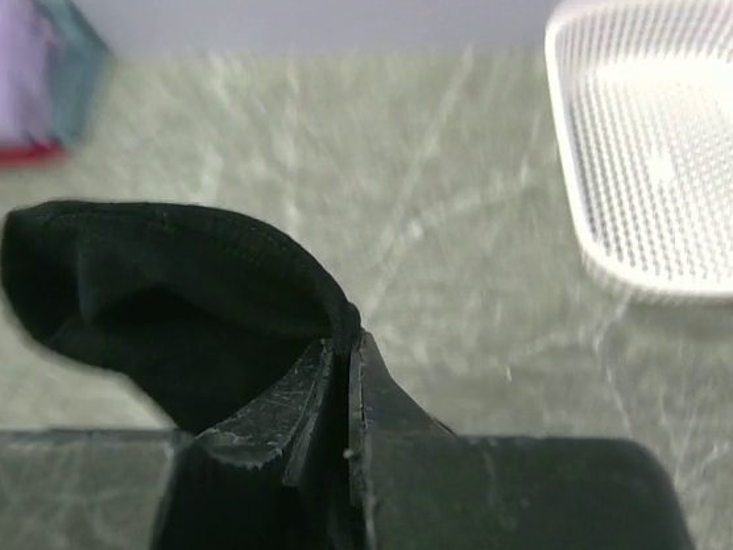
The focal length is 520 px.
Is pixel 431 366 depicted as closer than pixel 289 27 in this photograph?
Yes

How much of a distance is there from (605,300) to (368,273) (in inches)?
9.52

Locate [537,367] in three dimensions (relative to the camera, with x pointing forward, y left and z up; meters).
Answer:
(0.494, -0.163, -0.088)

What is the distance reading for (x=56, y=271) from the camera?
14.3cm

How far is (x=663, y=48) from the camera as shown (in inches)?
23.86

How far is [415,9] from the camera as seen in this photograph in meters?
0.643

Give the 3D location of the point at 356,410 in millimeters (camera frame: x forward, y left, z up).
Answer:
(88, 2, -23)

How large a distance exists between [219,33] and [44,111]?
0.842 feet

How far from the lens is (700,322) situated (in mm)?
487

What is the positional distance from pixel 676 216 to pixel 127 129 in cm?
69.7

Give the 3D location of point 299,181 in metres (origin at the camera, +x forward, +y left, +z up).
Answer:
(0.634, 0.081, 0.114)

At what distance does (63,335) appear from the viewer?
0.472 ft

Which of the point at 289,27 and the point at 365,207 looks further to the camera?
the point at 289,27

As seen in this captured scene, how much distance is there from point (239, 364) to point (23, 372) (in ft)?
1.841

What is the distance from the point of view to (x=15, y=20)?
0.680 m

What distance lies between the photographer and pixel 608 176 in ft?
1.851

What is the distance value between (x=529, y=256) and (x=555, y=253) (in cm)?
2.7

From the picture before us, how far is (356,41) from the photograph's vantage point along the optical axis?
697 mm

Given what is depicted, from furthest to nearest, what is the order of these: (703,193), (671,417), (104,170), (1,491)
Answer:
(104,170)
(703,193)
(671,417)
(1,491)

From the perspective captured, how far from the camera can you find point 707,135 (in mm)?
567

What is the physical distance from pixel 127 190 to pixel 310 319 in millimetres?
618

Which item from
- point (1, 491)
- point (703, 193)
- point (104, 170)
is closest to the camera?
point (1, 491)

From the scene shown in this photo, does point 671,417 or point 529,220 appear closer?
point 671,417
